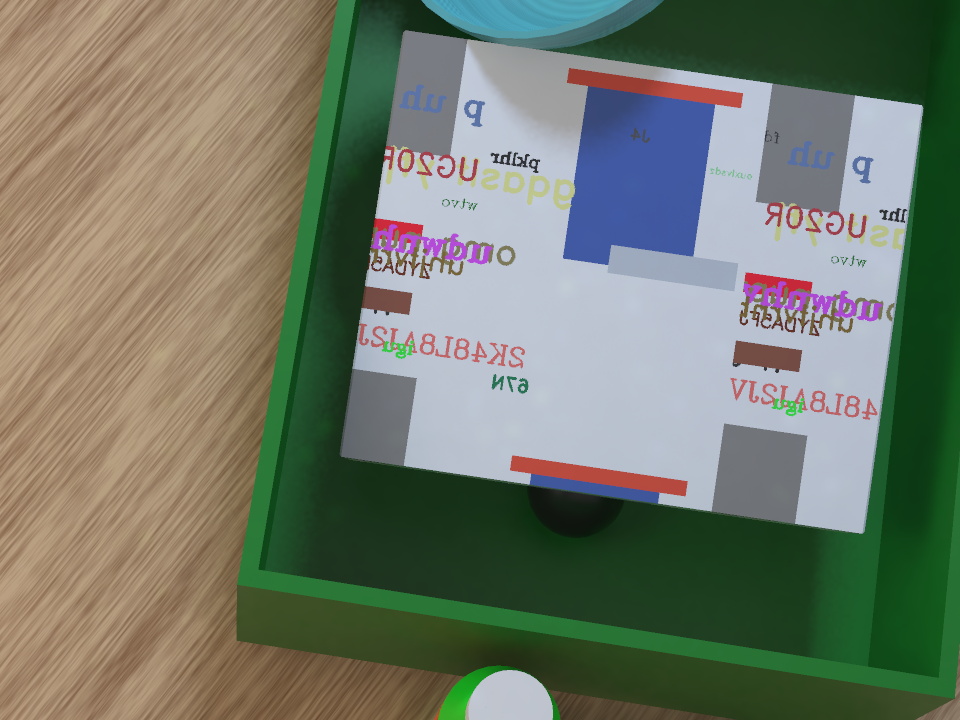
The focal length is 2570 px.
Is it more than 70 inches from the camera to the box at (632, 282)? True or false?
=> False
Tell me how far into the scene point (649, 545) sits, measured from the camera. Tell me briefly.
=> 41.2 inches or so.
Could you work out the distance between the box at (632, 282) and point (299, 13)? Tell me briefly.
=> About 8.9 inches.
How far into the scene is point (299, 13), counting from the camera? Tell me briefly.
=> Looks like 43.3 inches.
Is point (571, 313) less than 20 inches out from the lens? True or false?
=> False
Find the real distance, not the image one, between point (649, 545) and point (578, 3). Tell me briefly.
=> Straight line: 8.7 inches.
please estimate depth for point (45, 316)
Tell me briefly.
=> 41.4 inches or so.
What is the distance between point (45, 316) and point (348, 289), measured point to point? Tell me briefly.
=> About 4.9 inches, straight-line.
